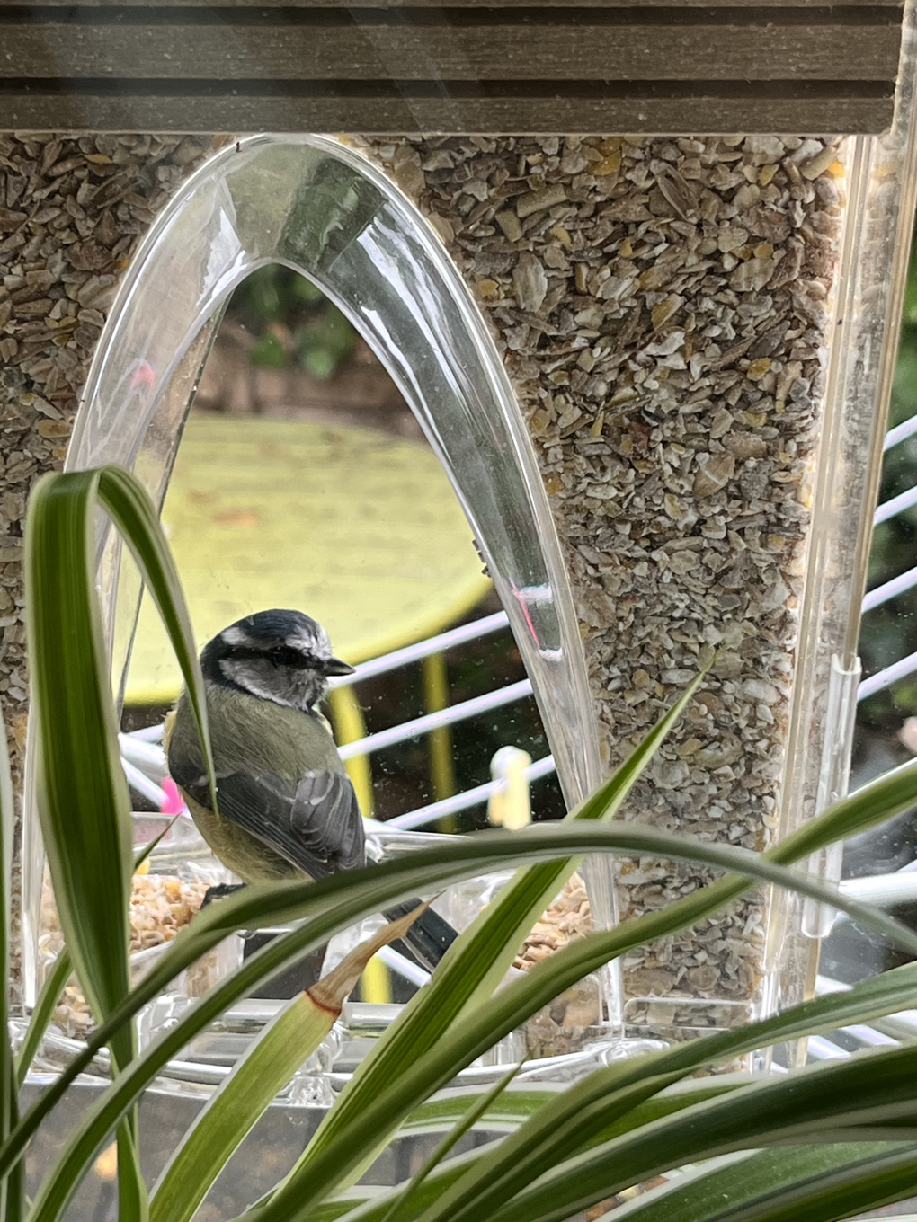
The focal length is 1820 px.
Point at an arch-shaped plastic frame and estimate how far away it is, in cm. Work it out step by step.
Position in the image: (403, 332)
Endpoints: (176, 197), (598, 906)
Size in the image = sqrt((598 - 176)^2 + (906 - 197)^2) = 825 px
True size: about 22.0 cm
Depth = focal length * true size / size in the image = 1820 * 22.0 / 825 = 48.5 cm
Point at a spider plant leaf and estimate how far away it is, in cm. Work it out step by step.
Position in the image: (478, 953)
Endpoints: (295, 1177), (702, 675)
Size in the image = sqrt((702 - 295)^2 + (1177 - 675)^2) = 646 px
True size: about 13.2 cm
Depth = focal length * true size / size in the image = 1820 * 13.2 / 646 = 37.2 cm
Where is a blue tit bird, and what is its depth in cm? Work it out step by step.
Position in the image: (278, 764)
Endpoints: (221, 632), (430, 969)
Size in the image = sqrt((430 - 221)^2 + (969 - 632)^2) = 397 px
True size: about 10.9 cm
Depth = focal length * true size / size in the image = 1820 * 10.9 / 397 = 50.0 cm
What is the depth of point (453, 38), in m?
0.441
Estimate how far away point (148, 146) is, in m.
0.466
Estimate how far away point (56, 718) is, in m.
0.337
